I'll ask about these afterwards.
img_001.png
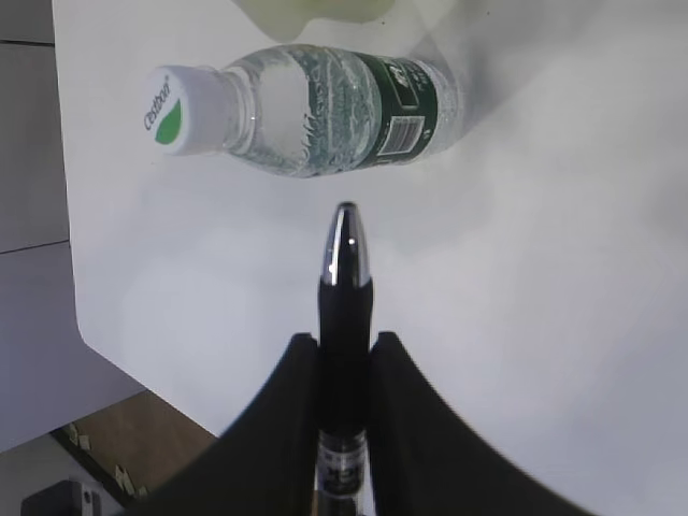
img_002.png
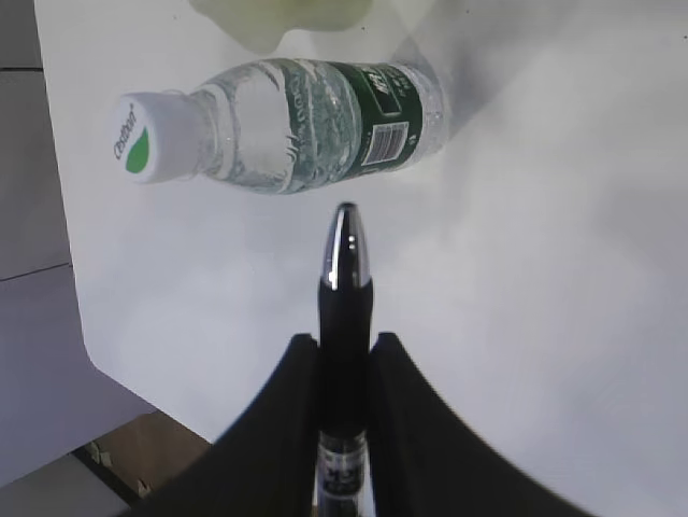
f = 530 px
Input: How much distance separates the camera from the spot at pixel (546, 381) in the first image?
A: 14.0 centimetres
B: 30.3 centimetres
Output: B: 30.3 centimetres
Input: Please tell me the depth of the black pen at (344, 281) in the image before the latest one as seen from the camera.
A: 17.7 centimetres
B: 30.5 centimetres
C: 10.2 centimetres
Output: C: 10.2 centimetres
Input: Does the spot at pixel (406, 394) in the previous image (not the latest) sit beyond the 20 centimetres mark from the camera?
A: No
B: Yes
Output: A: No
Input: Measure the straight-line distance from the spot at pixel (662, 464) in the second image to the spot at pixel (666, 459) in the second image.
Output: 0.4 centimetres
